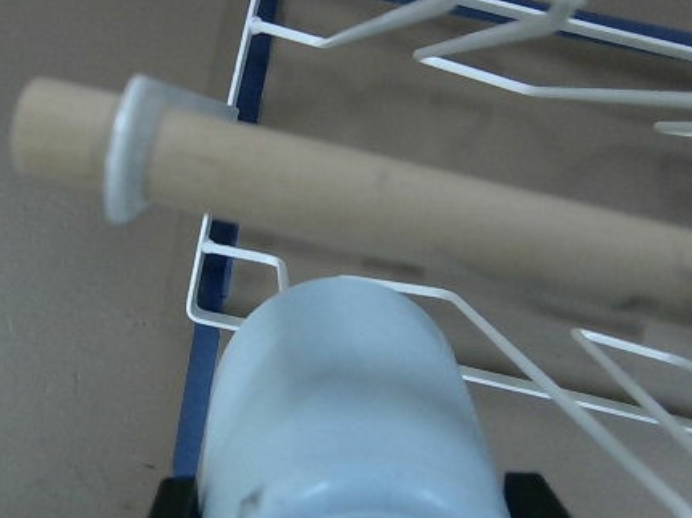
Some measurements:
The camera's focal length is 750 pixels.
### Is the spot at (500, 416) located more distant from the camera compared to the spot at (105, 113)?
Yes

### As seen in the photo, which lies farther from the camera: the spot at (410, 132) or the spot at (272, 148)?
spot at (410, 132)

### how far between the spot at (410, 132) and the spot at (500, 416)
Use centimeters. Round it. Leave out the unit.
11

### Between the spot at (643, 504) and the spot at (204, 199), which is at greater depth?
spot at (643, 504)

